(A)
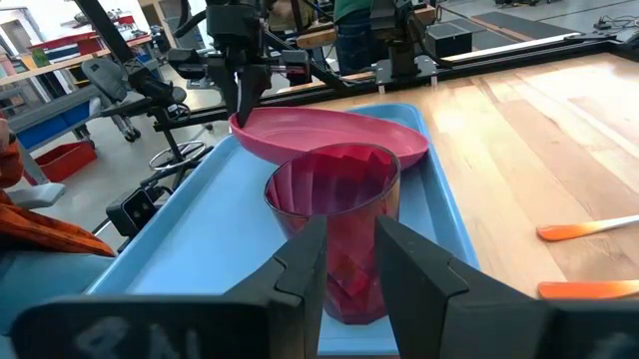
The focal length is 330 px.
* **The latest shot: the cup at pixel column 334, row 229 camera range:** 18.1 centimeters
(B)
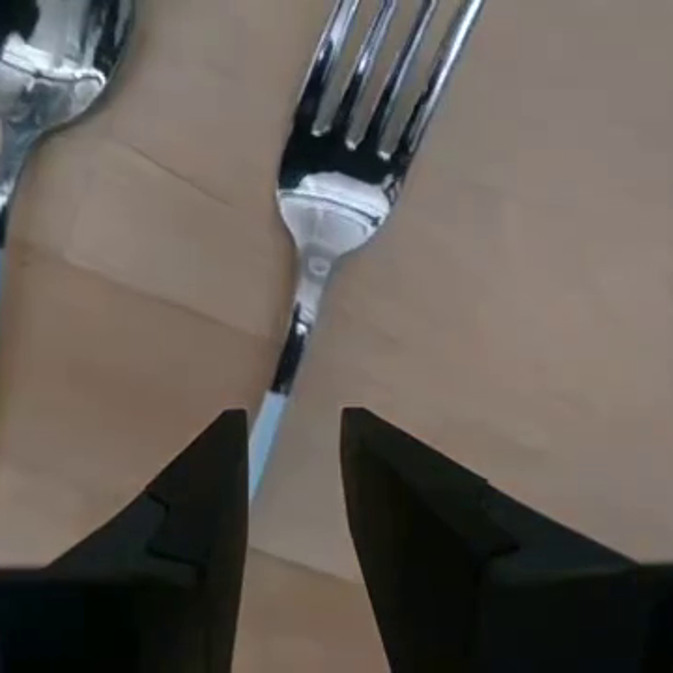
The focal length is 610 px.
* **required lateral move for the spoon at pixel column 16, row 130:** left
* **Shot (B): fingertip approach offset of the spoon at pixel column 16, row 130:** 3.5 centimeters
